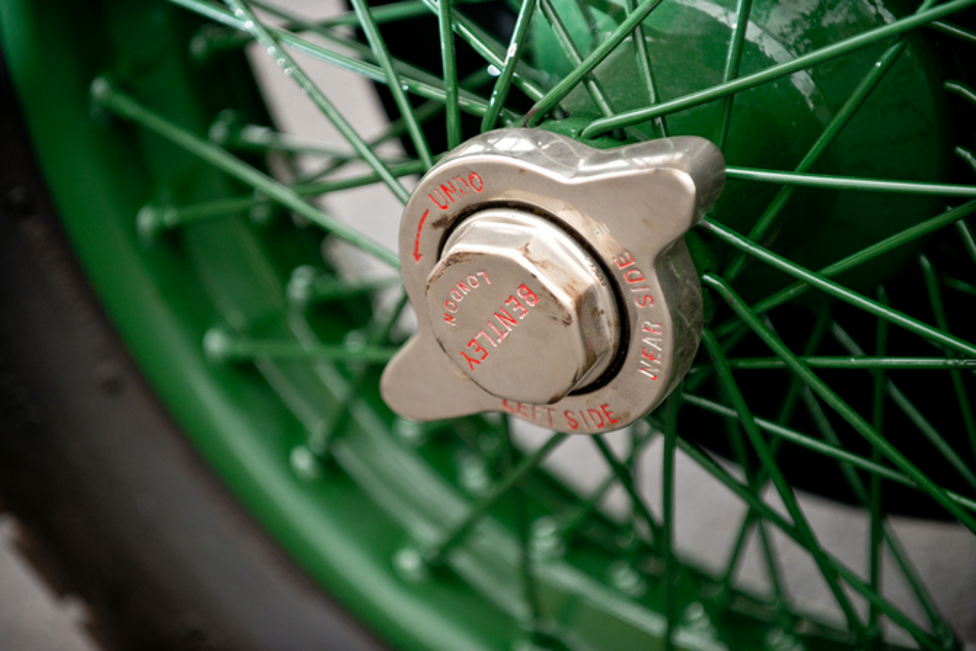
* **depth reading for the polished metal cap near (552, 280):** 49.3 cm
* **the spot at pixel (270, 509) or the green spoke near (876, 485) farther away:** the spot at pixel (270, 509)
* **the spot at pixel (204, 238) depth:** 83.6 cm
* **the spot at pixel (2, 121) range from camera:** 73.9 cm
